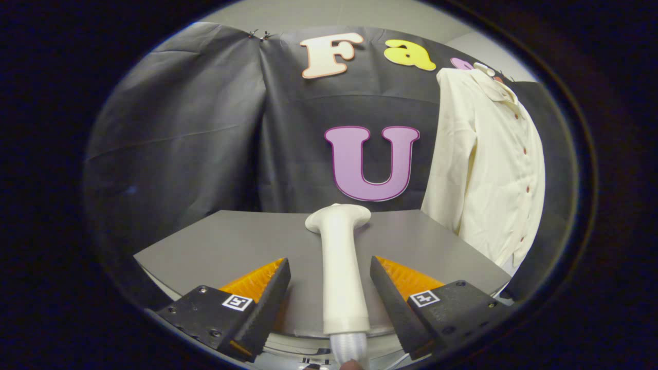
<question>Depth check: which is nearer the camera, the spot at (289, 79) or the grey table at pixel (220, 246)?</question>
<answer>grey table at pixel (220, 246)</answer>
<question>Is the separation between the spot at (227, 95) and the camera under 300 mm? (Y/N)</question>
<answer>N.</answer>
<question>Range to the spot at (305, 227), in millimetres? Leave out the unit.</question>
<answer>294</answer>
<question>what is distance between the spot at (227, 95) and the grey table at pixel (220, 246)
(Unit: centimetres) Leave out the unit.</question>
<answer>48.4</answer>
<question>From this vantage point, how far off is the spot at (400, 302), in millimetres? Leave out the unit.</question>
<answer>71</answer>
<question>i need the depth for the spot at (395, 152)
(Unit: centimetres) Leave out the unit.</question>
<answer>52.4</answer>
